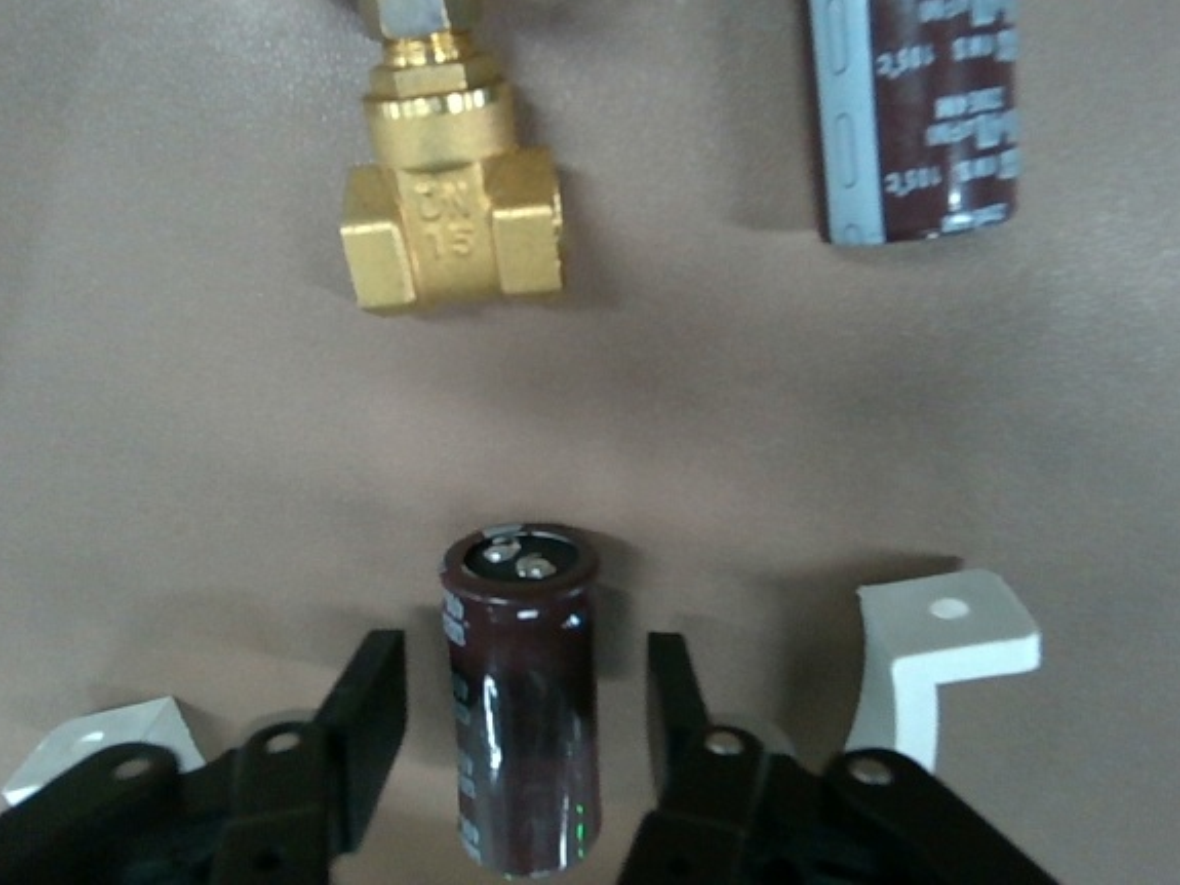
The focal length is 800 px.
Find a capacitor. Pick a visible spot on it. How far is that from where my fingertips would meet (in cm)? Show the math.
Where the fingertips would meet: at (523, 701), depth ≈ 16.4 cm
Capacitor: at (518, 582), depth ≈ 14.1 cm
Forward = object depth - fingertip depth = 14.1 - 16.4 = -2.3 cm
Right of the fingertips ≈ 0.1 cm
Down from the fingertips ≈ -3.0 cm
Total distance = sqrt(forward^2 + right^2 + down^2) = sqrt((-2.3)^2 + 0.1^2 + (-3.0)^2) = 3.8 cm
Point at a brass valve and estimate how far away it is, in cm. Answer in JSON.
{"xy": [454, 218], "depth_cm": 12.3}
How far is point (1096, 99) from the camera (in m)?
0.135
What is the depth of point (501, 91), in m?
0.121
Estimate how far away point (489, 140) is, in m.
0.120
